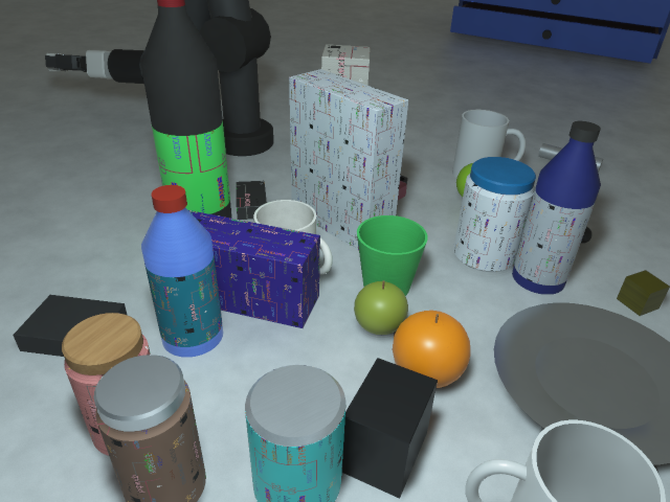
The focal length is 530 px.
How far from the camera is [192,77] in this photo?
625mm

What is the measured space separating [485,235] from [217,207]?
35.9 centimetres

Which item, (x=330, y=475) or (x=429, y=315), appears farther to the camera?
(x=429, y=315)

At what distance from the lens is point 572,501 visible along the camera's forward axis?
1.425 ft

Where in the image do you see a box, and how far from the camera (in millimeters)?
[264,269], 577 millimeters

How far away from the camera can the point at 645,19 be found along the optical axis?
1497 mm

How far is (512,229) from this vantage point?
0.67 meters

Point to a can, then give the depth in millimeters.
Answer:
[295,435], 369 millimeters

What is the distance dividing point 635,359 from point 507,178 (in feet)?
0.82

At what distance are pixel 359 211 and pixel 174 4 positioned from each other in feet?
1.06

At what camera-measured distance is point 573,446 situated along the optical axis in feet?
1.32

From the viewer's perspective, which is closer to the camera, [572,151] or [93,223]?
[572,151]

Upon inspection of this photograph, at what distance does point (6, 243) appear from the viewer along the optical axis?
2.404 ft

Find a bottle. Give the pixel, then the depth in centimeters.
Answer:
(186, 110), 64.3 centimeters

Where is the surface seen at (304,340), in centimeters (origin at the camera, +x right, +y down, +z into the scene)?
(-3.4, 10.0, 59.7)

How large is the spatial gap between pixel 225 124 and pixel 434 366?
2.126 feet

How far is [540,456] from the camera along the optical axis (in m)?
0.40

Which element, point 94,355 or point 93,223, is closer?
point 94,355

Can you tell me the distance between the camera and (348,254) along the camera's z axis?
73.3 centimetres

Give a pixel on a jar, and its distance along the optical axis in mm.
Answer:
(493, 213), 653 mm

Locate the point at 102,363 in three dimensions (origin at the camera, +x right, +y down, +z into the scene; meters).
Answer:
(-0.174, 0.084, 0.408)
